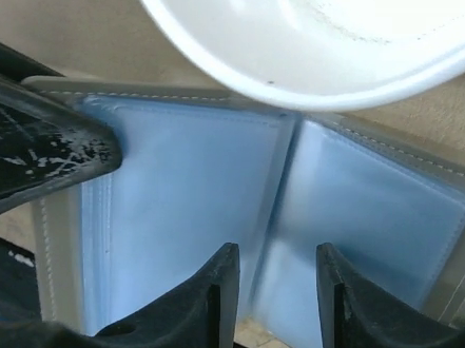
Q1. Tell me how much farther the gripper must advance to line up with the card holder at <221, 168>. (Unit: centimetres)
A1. 1.9 centimetres

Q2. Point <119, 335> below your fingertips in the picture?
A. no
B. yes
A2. B

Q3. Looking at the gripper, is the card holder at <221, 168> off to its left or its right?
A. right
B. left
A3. B

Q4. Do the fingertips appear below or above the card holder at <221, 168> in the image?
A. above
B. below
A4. B

